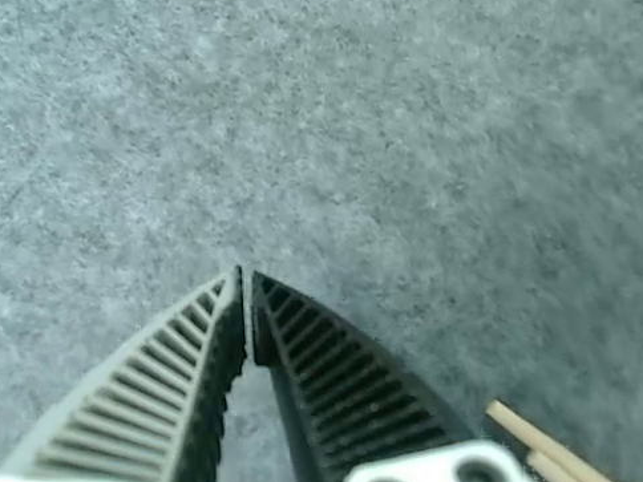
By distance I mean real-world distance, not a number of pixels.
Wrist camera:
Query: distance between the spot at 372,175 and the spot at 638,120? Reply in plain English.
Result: The 3D distance between the spot at 372,175 and the spot at 638,120 comes to 7.5 cm.
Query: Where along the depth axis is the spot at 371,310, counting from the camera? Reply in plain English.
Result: The distance between the camera and the spot at 371,310 comes out to 15.6 cm.
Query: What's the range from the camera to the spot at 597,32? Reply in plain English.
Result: The distance between the lens and the spot at 597,32 is 16.7 cm.
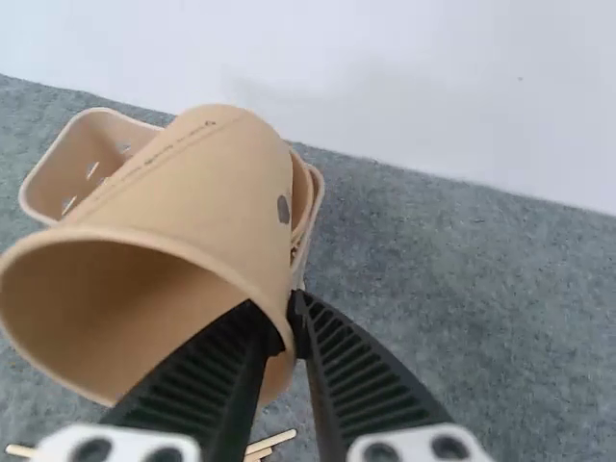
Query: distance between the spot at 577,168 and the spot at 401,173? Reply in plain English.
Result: The 3D distance between the spot at 577,168 and the spot at 401,173 comes to 15.2 cm.
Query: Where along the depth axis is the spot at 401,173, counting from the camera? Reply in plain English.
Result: The distance between the camera and the spot at 401,173 comes out to 43.8 cm.
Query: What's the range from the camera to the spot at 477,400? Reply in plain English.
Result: The distance between the lens and the spot at 477,400 is 33.8 cm.
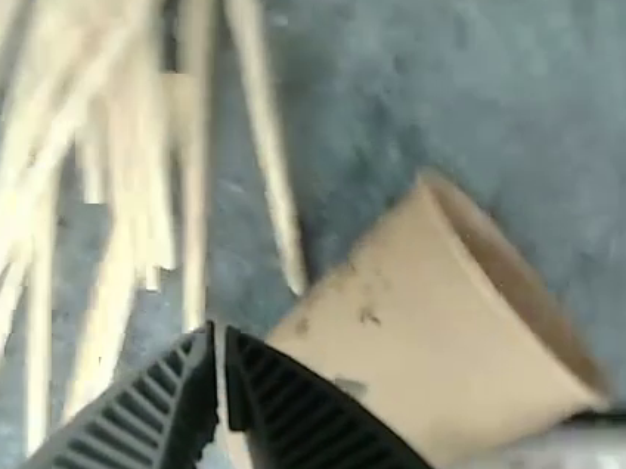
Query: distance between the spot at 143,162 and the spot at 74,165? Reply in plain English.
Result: The 3D distance between the spot at 143,162 and the spot at 74,165 comes to 2.1 cm.
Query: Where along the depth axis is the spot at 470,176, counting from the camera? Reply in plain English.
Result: The distance between the camera and the spot at 470,176 comes out to 19.5 cm.
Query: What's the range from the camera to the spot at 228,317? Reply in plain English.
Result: The distance between the lens and the spot at 228,317 is 21.1 cm.
